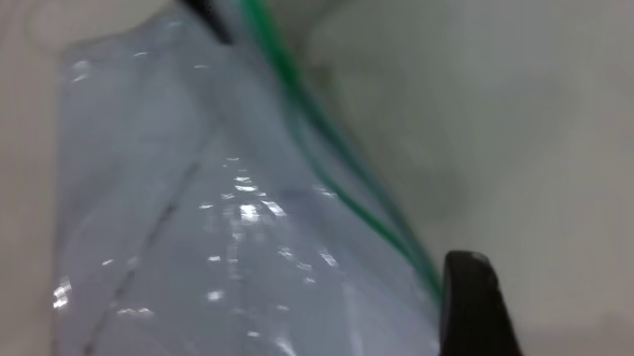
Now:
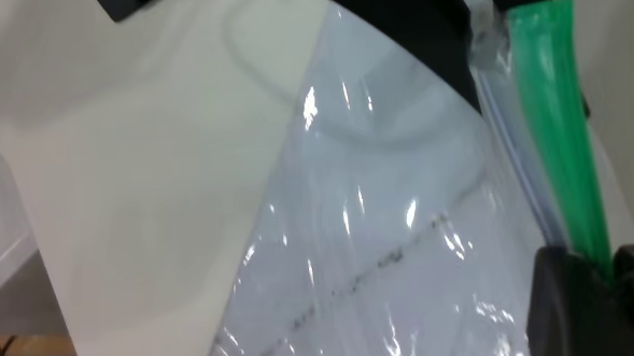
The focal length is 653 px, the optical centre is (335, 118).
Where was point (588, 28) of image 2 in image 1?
[351, 78]
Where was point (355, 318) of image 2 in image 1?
[209, 296]
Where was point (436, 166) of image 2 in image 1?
[261, 177]
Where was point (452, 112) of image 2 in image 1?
[269, 138]
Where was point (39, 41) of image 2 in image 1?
out of view
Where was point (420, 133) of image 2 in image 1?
[247, 156]
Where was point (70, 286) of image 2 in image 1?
out of view
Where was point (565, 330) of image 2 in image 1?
on the gripper
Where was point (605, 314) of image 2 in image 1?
on the gripper
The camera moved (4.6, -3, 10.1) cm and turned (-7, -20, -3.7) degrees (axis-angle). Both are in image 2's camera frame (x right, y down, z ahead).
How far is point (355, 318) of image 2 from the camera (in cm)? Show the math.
Match in image 1: (209, 296)
Lens distortion: small
Without the rotation = (209, 296) rotated by (7, 20, 3.7) degrees = (431, 210)
Disparity in y = 210 - 318 = -108 px
Pixels from centre = 210 - 118 = 92 px
Depth = (focal length * move down - pixels from centre * move ahead) / disparity = (653 * (-3) - 92 * 10.1) / (-108) = (-1959 - 929.2) / (-108) = -2888.2 / (-108) = 26.7 cm
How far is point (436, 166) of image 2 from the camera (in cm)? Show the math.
Match in image 1: (261, 177)
Lens distortion: small
Without the rotation = (261, 177) rotated by (7, 20, 3.7) degrees = (491, 99)
Disparity in y = 99 - 166 = -67 px
Pixels from centre = 99 - 118 = -19 px
Depth = (focal length * move down - pixels from centre * move ahead) / disparity = (653 * (-3) - (-19) * 10.1) / (-67) = (-1959 - (-191.9)) / (-67) = -1767.1 / (-67) = 26.4 cm
